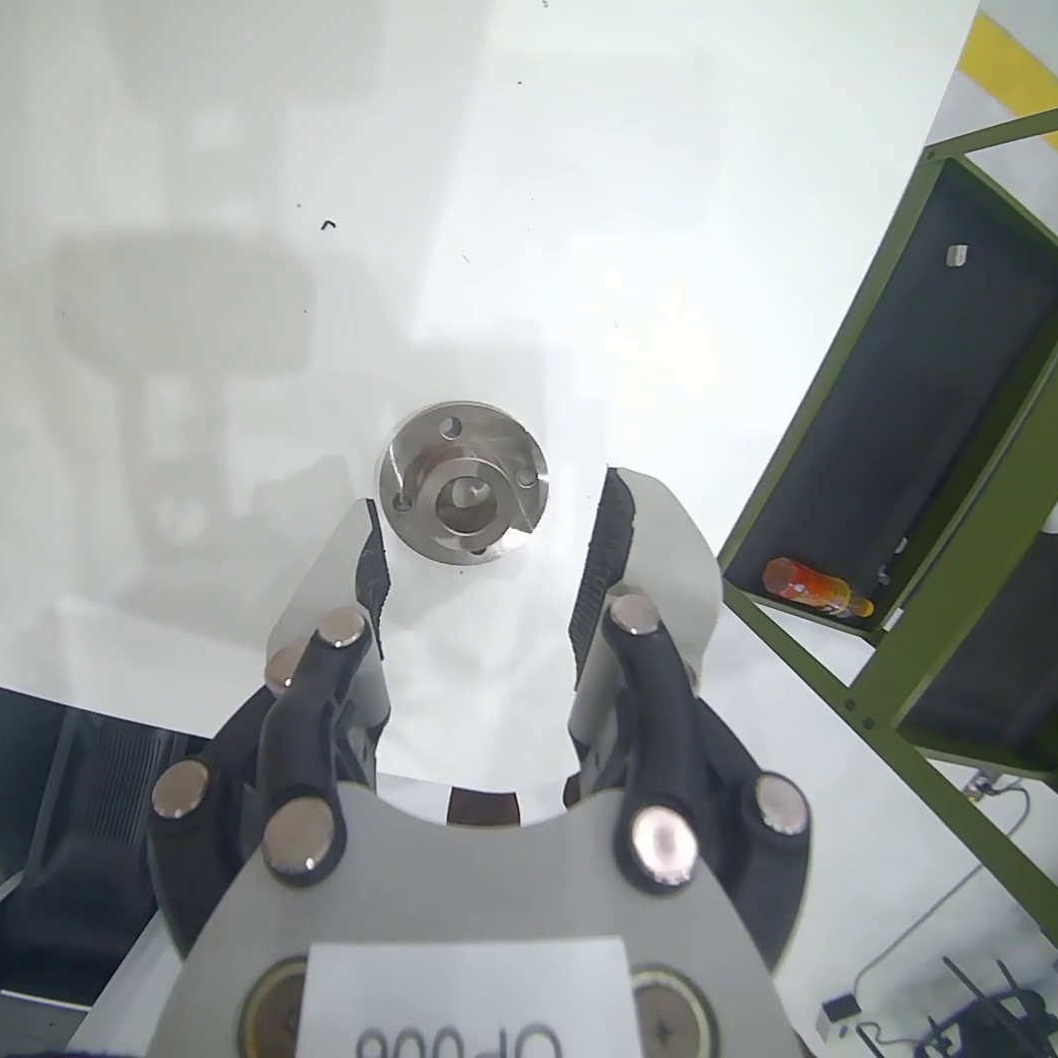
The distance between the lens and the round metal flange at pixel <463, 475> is 15.4 centimetres.
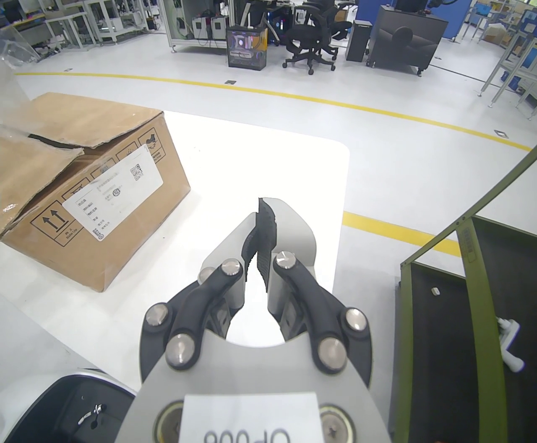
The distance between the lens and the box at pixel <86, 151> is 24.1 centimetres.
